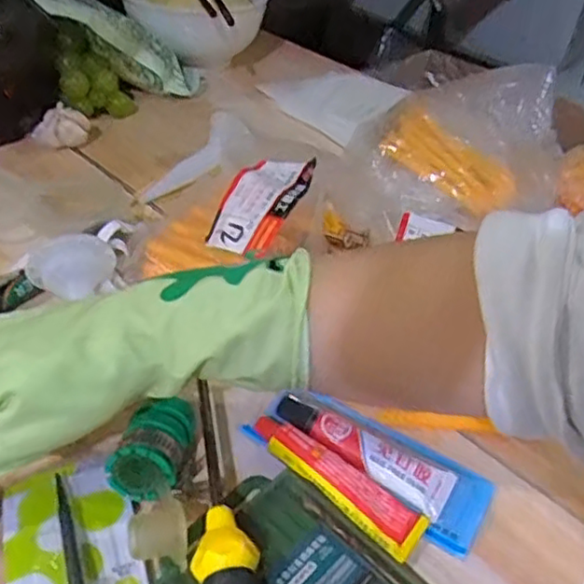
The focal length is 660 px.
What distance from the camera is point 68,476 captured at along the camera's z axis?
332 millimetres

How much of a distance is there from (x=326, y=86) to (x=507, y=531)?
1.730ft

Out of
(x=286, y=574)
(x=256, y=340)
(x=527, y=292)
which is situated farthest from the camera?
(x=286, y=574)

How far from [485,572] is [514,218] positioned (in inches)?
6.77

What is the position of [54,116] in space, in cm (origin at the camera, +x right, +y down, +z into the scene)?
(-20.2, -15.0, 56.1)

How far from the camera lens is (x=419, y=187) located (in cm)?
51.8

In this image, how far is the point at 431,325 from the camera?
0.27m

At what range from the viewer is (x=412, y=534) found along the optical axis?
1.046ft

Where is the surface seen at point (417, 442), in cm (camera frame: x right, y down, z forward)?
(6.8, 8.2, 35.8)

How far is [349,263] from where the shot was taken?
28.2cm

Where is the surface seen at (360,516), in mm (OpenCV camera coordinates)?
(33, 108, 318)

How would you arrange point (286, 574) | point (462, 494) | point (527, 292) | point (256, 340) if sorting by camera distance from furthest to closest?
point (462, 494), point (286, 574), point (256, 340), point (527, 292)

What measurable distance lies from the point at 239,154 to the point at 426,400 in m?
0.29

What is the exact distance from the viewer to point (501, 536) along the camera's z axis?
328 mm

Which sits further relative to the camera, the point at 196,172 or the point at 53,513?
the point at 196,172

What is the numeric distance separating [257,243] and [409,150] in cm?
22.1

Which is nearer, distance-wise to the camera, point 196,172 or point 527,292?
point 527,292

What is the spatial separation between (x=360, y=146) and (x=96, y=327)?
1.179 ft

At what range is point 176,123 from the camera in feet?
2.10

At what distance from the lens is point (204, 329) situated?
270 mm

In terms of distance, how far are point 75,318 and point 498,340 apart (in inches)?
6.81

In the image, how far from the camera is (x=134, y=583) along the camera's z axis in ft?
0.96
